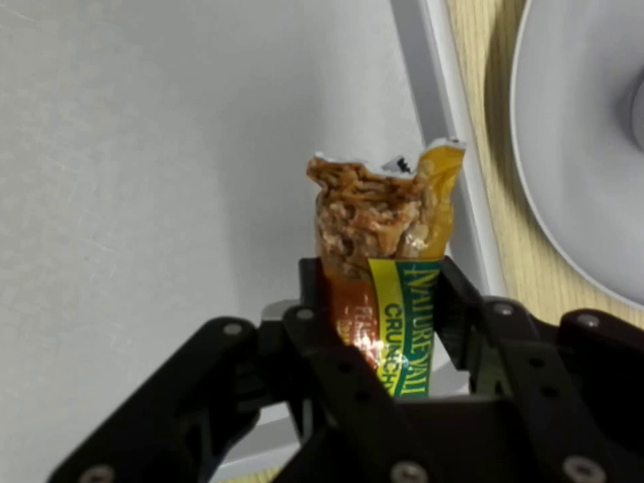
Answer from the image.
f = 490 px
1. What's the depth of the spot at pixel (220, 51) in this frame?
It's roughly 22.9 centimeters from the lens.
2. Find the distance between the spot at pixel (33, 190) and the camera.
Roughly 24.2 centimeters.
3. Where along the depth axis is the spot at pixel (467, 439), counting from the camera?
The camera is 8.7 centimeters from the spot at pixel (467, 439).
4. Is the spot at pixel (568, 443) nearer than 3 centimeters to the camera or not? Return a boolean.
False
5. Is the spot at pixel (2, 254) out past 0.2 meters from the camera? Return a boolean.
True
